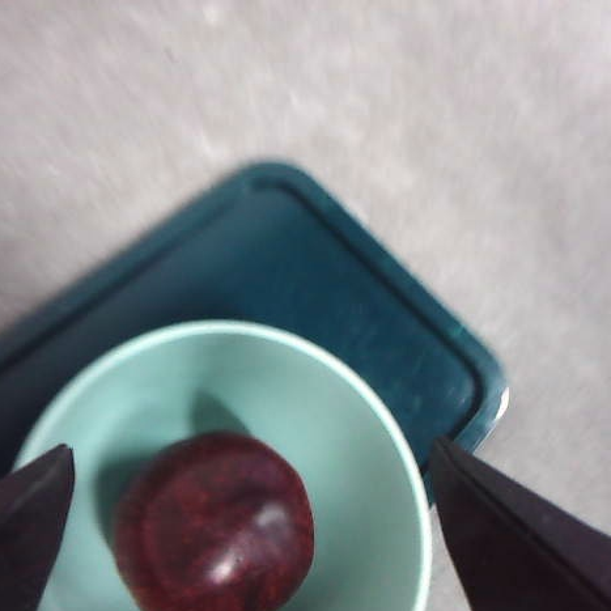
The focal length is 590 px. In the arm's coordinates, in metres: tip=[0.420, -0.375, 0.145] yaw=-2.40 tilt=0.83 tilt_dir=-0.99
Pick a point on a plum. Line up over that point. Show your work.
Plum: at (215, 530)
Spot straight below the gripper: (226, 500)
Gap right in the image ≈ -0.002 m
Gap up in the image ≈ -0.009 m
Image right, in the arm's axes = (cos(yaw), sin(yaw)) = (cos(-2.40), sin(-2.40)) = (-0.737, -0.675)
Image up, in the arm's axes = (-sin(yaw), cos(yaw)) = (0.675, -0.737)
Move = gap right × image right + gap up × image up = -0.002 × (-0.737, -0.675) + (-0.009) × (0.675, -0.737) = (-0.005, 0.008) m
Target = tip + move = (0.420, -0.375) + (-0.005, 0.008) = (0.415, -0.367) m
Length of the move = √((-0.005)² + 0.008²) = 0.009 m
Lined up before the move (within 0.02 m)? 0.009 < 0.02, so yes
